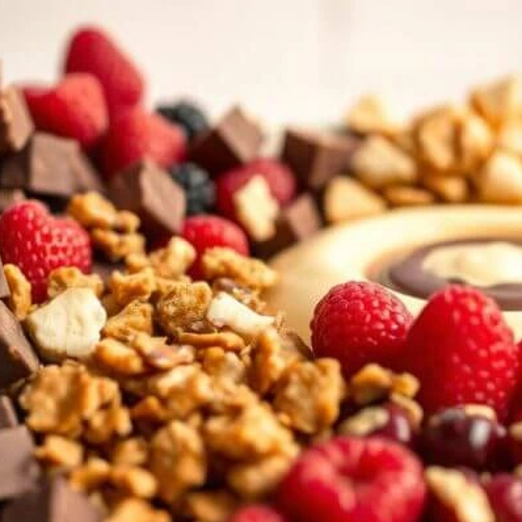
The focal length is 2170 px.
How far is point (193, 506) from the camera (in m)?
0.326
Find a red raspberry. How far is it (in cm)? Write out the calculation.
Location: (354, 500)
Edge pixels: (280, 510), (426, 487)
Size in the image = √((426 - 280)² + (510 - 487)²) = 148 px
Physical size ≈ 2.1 cm
Distance from the camera = focal length × physical size / size in the image = 2170 × 2.1 / 148 = 30.8 cm
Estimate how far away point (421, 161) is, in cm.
46.6
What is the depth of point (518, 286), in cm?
41.2
